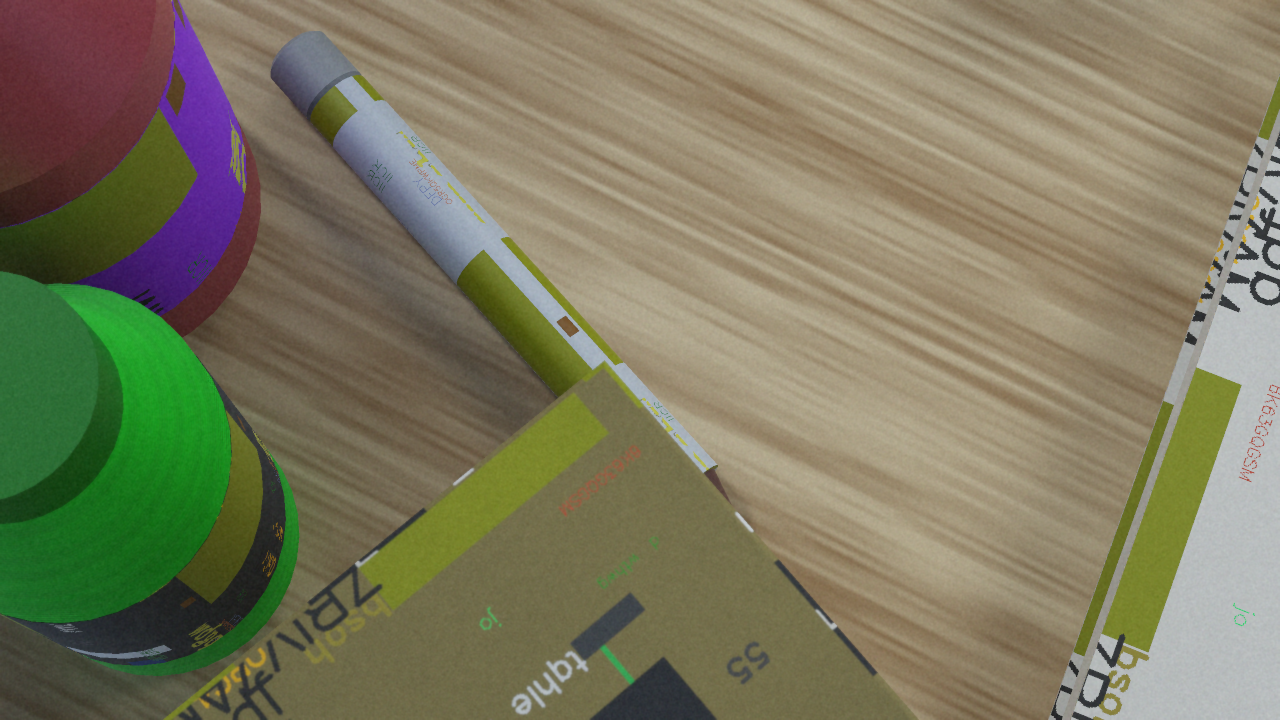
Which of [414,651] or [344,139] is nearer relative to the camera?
[414,651]

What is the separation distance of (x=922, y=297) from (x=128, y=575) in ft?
0.507

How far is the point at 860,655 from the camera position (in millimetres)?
230

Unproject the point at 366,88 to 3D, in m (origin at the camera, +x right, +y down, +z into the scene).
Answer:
(-0.049, -0.048, 0.373)

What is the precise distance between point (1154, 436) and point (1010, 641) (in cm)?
4.5

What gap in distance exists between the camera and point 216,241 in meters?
0.354

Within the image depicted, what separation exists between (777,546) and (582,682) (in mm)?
136

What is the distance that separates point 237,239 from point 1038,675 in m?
0.157

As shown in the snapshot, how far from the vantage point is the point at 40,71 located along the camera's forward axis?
0.282m

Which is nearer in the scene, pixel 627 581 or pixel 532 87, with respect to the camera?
pixel 627 581

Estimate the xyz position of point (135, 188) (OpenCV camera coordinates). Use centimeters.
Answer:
(-7.5, -2.6, 31.2)

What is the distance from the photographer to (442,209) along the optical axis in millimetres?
365

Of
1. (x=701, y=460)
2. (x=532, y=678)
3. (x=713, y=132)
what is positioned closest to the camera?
(x=532, y=678)

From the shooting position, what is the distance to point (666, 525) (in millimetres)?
234

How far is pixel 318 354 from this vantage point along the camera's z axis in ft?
1.216

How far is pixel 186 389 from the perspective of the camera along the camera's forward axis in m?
0.288

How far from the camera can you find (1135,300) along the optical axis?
0.373 m
